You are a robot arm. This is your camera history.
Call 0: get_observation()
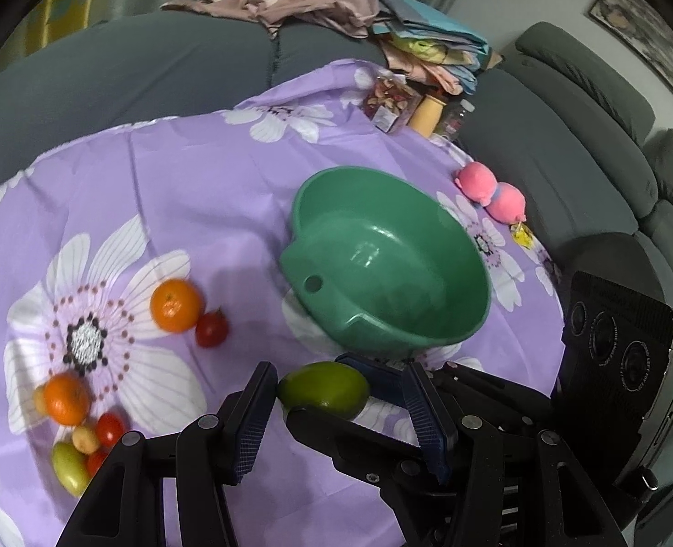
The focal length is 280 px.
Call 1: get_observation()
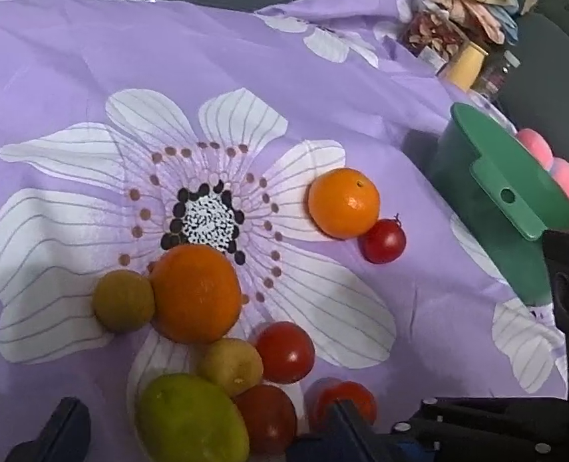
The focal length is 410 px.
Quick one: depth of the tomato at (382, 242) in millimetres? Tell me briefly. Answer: 265 millimetres or so.
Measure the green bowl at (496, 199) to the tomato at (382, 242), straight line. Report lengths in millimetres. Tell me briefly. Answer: Roughly 91 millimetres in a straight line.
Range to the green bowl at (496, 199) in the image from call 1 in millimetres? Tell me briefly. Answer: Close to 261 millimetres.
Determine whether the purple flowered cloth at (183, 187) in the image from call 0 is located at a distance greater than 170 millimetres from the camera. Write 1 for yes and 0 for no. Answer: 1
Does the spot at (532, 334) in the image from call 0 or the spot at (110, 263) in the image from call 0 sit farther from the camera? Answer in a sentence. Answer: I'd go with the spot at (532, 334) in the image from call 0.
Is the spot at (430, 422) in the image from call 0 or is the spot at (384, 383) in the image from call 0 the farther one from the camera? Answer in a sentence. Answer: It's the spot at (384, 383) in the image from call 0.
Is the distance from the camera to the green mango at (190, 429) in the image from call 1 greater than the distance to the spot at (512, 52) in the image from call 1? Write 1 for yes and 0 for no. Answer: 0
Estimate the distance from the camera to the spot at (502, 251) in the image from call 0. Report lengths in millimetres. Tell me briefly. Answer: Around 497 millimetres.
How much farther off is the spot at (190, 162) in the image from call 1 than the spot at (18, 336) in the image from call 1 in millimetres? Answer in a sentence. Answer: The spot at (190, 162) in the image from call 1 is farther by 98 millimetres.
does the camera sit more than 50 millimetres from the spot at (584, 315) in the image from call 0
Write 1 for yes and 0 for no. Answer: 1
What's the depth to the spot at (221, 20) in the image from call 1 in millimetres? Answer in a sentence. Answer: I'd say 458 millimetres.
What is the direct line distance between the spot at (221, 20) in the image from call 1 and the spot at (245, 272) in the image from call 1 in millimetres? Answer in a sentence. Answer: I'd say 374 millimetres.
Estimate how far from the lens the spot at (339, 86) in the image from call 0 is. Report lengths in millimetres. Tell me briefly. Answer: Depth: 510 millimetres.
